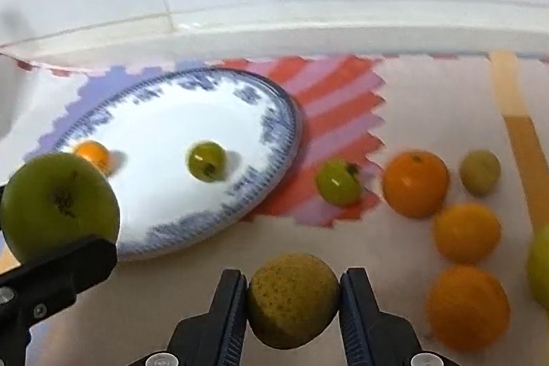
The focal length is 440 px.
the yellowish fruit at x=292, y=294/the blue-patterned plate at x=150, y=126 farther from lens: blue-patterned plate
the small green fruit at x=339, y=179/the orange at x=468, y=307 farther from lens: small green fruit
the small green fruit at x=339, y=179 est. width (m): 0.03
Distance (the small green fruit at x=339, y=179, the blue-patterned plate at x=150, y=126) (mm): 190
